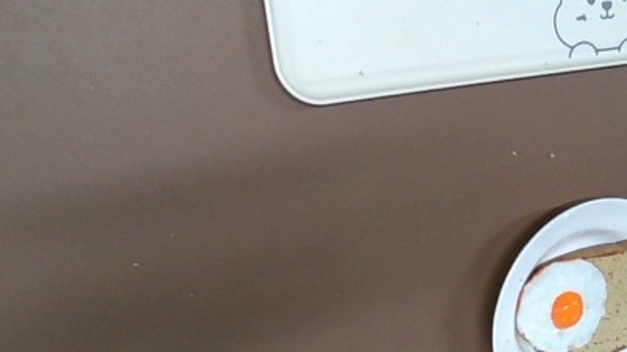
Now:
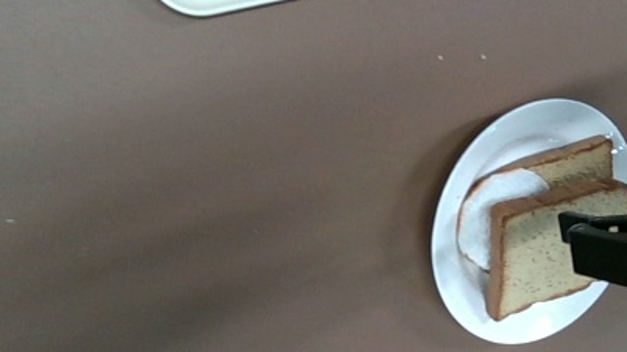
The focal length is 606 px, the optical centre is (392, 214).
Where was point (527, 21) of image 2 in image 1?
[594, 126]
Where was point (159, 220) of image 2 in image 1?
[258, 276]
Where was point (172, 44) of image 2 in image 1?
[290, 126]
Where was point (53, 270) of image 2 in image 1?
[164, 311]
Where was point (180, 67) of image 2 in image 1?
[293, 146]
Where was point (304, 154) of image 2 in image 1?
[388, 230]
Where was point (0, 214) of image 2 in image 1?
[130, 258]
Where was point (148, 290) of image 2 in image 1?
[240, 338]
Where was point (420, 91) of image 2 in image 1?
[494, 181]
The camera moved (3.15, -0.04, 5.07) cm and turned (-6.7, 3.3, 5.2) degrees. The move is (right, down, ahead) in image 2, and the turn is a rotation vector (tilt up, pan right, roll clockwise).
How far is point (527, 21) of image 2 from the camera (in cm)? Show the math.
In image 1: (594, 126)
Lens distortion: small
Corrected for the turn = (594, 126) rotated by (6.7, -3.3, -5.2) degrees = (549, 38)
Shift in x = 549 − 527 = 22 px
Pixels from centre = 549 − 392 = 157 px
Depth = (focal length × move right − pixels from centre × move ahead) / shift = (606 × 3.15 − 157 × 5.07) / 22 = (1908.9 − 795.99) / 22 = 1112.91 / 22 = 50.6 cm
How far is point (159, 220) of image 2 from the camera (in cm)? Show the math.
In image 1: (258, 276)
Lens distortion: small
Corrected for the turn = (258, 276) rotated by (6.7, -3.3, -5.2) degrees = (225, 219)
Shift in x = 225 − 159 = 66 px
Pixels from centre = 225 − 392 = -167 px
Depth = (focal length × move right − pixels from centre × move ahead) / shift = (606 × 3.15 − (-167) × 5.07) / 66 = (1908.9 − (-846.69)) / 66 = 2755.59 / 66 = 41.8 cm
